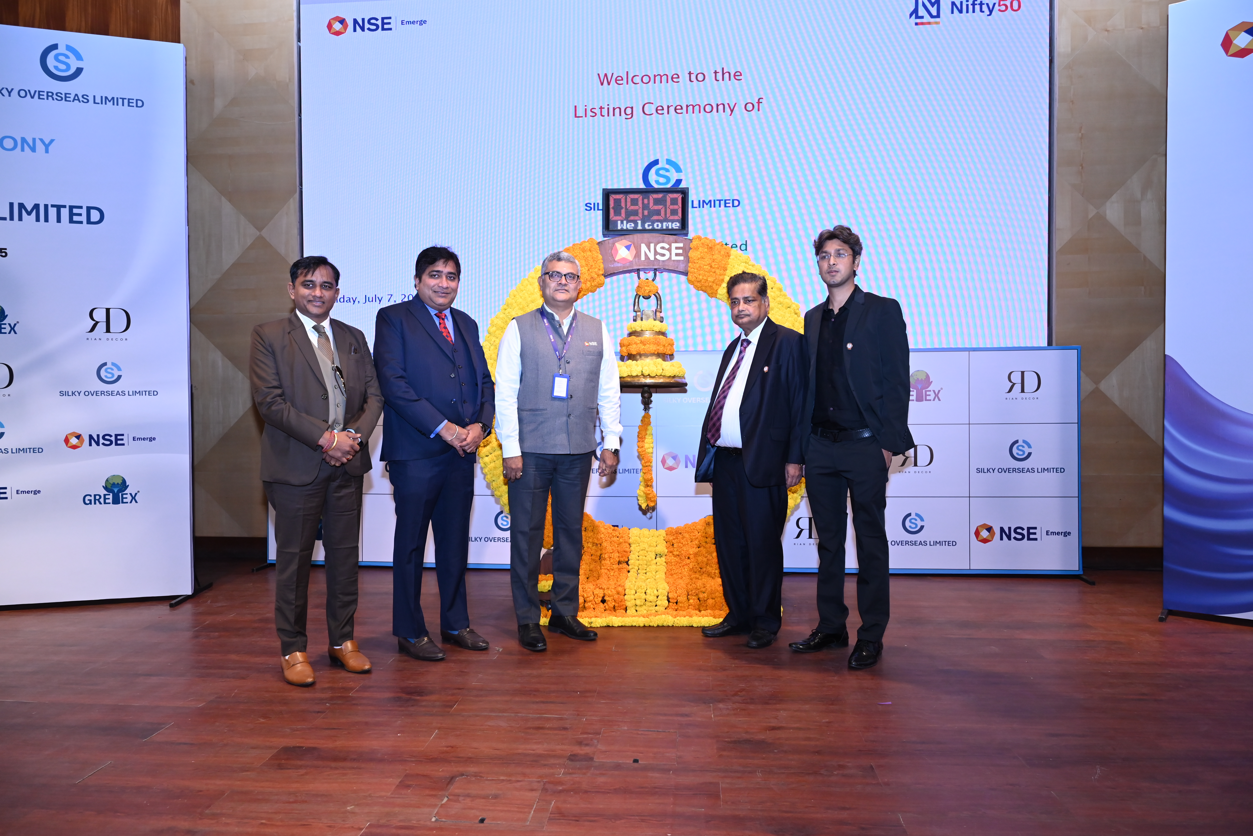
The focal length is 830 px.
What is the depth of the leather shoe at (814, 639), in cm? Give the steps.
Opposite edges: (788, 645), (848, 635)
Real size across the view ≈ 26.5 cm
Apparent size = √((848 - 788)² + (645 - 635)²) = 61 px
Depth = focal length · real size / apparent size = 830 · 26.5 / 61 = 360.6 cm
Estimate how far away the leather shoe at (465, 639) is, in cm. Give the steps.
Opposite edges: (441, 631), (489, 646)
Real size across the view ≈ 22.3 cm
Apparent size = √((489 - 441)² + (646 - 631)²) = 50 px
Depth = focal length · real size / apparent size = 830 · 22.3 / 50 = 370.2 cm
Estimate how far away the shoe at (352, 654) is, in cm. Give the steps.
Opposite edges: (330, 661), (369, 661)
Real size across the view ≈ 16.2 cm
Apparent size = 369 - 330 = 39 px
Depth = focal length · real size / apparent size = 830 · 16.2 / 39 = 344.8 cm
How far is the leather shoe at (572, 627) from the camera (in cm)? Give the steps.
Opposite edges: (549, 619), (597, 635)
Real size across the view ≈ 23.8 cm
Apparent size = √((597 - 549)² + (635 - 619)²) = 51 px
Depth = focal length · real size / apparent size = 830 · 23.8 / 51 = 387.3 cm
